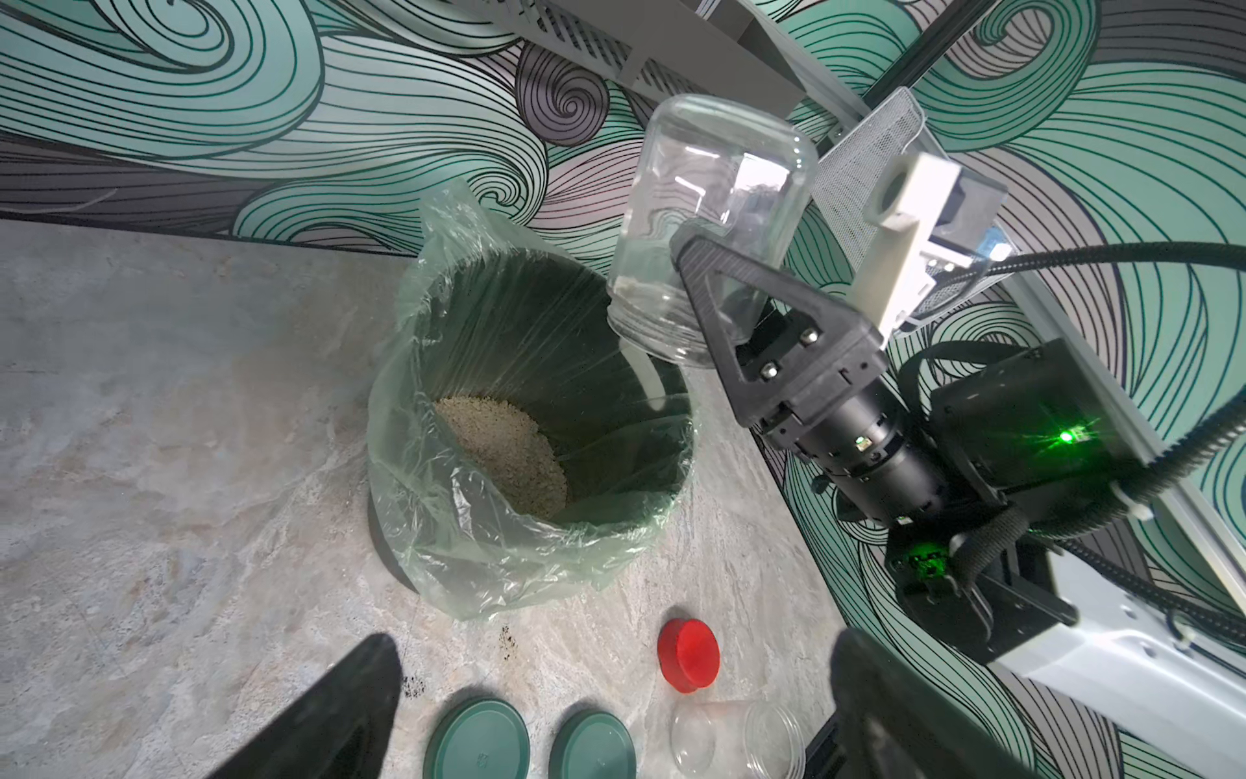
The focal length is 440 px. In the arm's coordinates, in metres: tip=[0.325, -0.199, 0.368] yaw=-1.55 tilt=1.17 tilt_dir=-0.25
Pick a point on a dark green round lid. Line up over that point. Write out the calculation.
Dark green round lid: at (594, 753)
Going straight down, the gripper lands at: (379, 709)
Gap right in the picture ≈ 0.194 m
Gap up in the picture ≈ -0.030 m
Picture right, in the arm's axes = (cos(yaw), sin(yaw)) = (cos(-1.55), sin(-1.55)) = (0.021, -1.000)
Picture up, in the arm's axes = (-sin(yaw), cos(yaw)) = (1.000, 0.021)
Move = gap right × picture right + gap up × picture up = 0.194 × (0.021, -1.000) + (-0.030) × (1.000, 0.021) = (-0.026, -0.195) m
New position = tip + move = (0.325, -0.199) + (-0.026, -0.195) = (0.299, -0.394) m
Length of the move = √((-0.026)² + (-0.195)²) = 0.197 m
Lined up before the move (within 0.02 m)? 0.197 ≥ 0.02, so no
